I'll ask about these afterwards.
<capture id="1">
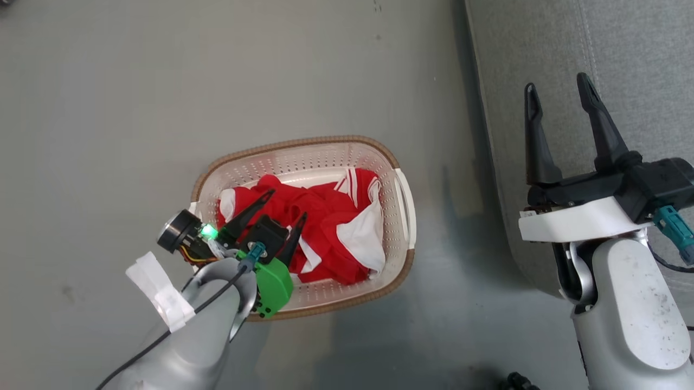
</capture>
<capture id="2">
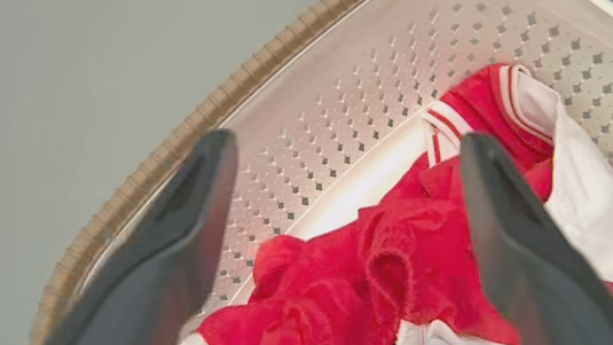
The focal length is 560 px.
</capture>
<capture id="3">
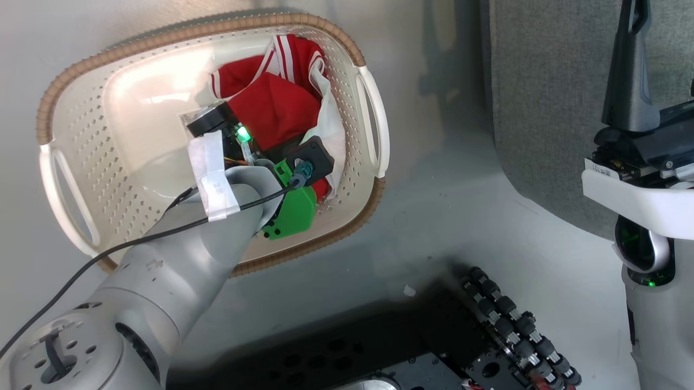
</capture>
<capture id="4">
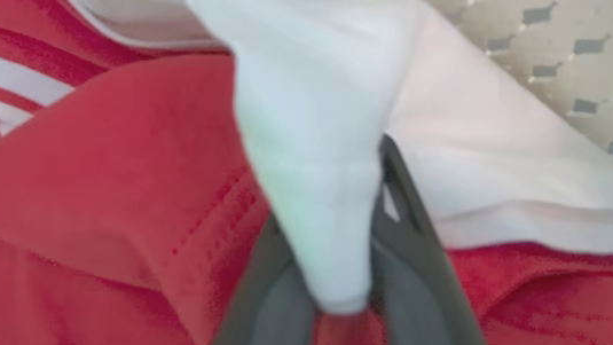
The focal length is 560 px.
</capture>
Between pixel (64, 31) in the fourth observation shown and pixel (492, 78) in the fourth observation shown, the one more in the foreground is pixel (492, 78) in the fourth observation shown.
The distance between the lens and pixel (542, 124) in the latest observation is 4.5 in.
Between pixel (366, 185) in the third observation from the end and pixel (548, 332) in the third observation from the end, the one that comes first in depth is pixel (548, 332) in the third observation from the end.
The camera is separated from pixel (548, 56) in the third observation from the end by 11.4 in.
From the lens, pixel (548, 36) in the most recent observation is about 4.2 in away.
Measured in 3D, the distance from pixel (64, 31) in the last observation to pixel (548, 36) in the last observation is 4.5 in.
